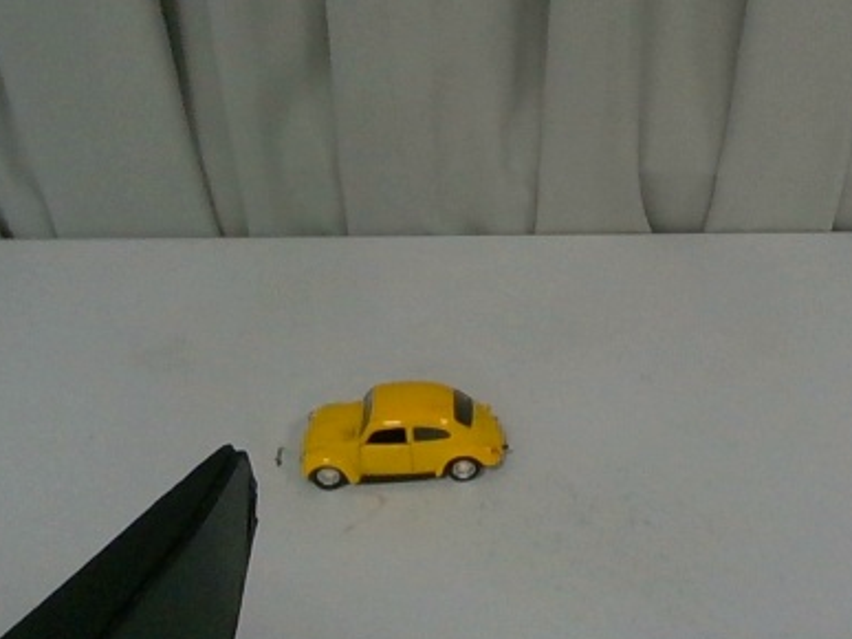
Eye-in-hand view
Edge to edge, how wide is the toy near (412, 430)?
I'd estimate 4.4 cm.
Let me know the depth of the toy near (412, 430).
I'd say 40.2 cm.
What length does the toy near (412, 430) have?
Around 9.2 cm long.
